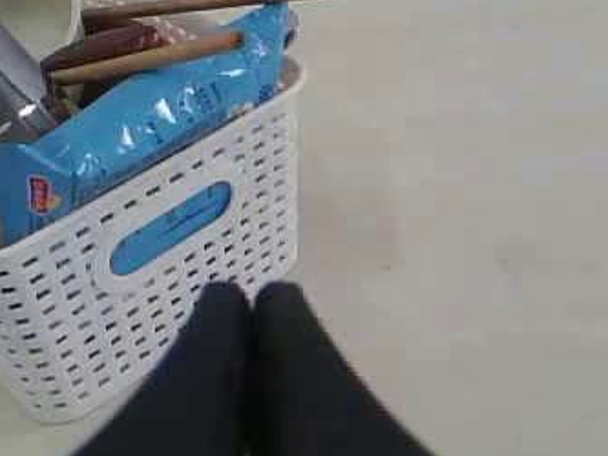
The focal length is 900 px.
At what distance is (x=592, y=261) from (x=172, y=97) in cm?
18.6

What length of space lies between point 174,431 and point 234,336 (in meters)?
0.021

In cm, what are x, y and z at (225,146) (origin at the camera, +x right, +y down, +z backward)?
(-2.7, -2.8, -31.4)

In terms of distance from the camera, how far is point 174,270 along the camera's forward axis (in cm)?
32.9

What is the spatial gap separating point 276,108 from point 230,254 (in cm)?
6.3

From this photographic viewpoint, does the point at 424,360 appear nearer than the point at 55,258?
No

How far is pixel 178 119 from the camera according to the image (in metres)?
0.304

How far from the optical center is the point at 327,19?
1.806 feet

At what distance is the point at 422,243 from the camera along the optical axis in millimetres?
394

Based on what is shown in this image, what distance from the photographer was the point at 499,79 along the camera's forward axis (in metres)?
0.484

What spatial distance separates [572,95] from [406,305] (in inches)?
6.65

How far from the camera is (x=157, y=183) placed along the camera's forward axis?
298mm

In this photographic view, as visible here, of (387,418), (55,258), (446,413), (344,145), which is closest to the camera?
(387,418)

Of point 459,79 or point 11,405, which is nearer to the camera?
point 11,405

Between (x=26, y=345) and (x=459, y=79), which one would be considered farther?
(x=459, y=79)

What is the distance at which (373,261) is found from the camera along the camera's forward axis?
1.272ft

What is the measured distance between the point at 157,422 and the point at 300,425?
1.3cm

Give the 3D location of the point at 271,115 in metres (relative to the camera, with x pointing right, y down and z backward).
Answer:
(-0.012, -0.040, -0.322)

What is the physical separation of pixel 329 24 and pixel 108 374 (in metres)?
0.293

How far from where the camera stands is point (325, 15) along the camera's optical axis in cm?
55.5

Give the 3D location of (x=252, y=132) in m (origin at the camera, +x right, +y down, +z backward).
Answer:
(-0.018, -0.034, -0.321)

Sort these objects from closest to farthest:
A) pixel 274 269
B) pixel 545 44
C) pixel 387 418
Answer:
pixel 387 418 → pixel 274 269 → pixel 545 44

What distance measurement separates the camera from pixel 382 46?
1.707ft
